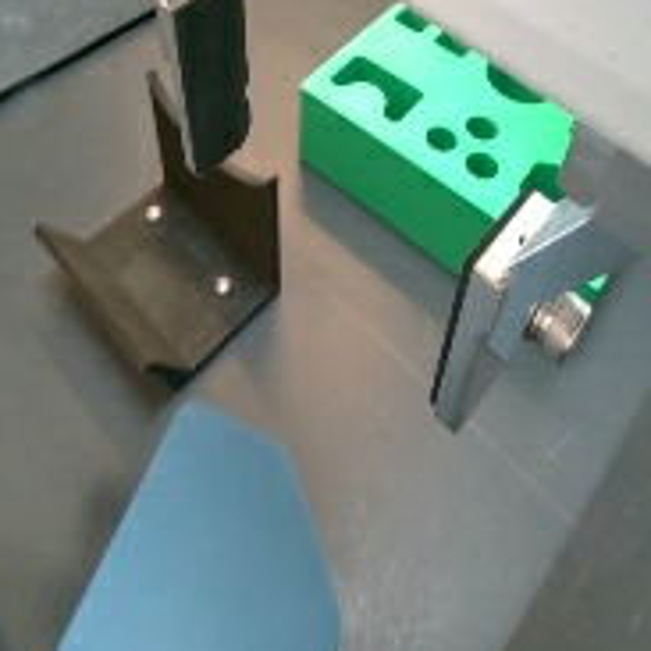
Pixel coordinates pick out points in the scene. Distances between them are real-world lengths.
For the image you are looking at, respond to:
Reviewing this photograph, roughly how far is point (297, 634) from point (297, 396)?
214 millimetres

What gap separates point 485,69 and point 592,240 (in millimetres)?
370

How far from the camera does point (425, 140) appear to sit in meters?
0.385

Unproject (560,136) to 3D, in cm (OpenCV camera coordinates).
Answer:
(16.2, -9.7, 39.4)

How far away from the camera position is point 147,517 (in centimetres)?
13.7

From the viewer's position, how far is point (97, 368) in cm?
34.0

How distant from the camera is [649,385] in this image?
0.355 metres

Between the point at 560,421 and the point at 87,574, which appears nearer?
the point at 87,574

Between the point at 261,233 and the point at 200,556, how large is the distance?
233 mm

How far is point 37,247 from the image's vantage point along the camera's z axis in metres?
0.388

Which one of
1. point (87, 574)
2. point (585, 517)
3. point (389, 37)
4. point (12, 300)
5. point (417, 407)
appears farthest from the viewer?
point (389, 37)

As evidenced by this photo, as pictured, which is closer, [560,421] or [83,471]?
[83,471]

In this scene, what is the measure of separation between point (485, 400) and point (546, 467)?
4.5 cm

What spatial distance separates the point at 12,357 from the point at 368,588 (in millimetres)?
244

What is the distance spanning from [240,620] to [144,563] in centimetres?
2.6

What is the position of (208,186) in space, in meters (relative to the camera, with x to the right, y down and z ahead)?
(-0.079, -0.070, 0.373)

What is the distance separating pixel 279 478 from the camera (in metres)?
0.144

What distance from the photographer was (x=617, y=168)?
8.9 centimetres

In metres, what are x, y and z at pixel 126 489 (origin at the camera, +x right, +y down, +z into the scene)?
(-0.111, 0.069, 0.301)

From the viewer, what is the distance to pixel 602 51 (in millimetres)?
69

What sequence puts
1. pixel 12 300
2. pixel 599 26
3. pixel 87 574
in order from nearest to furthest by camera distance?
1. pixel 599 26
2. pixel 87 574
3. pixel 12 300

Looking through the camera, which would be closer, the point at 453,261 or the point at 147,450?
the point at 147,450

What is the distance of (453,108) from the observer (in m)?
0.404
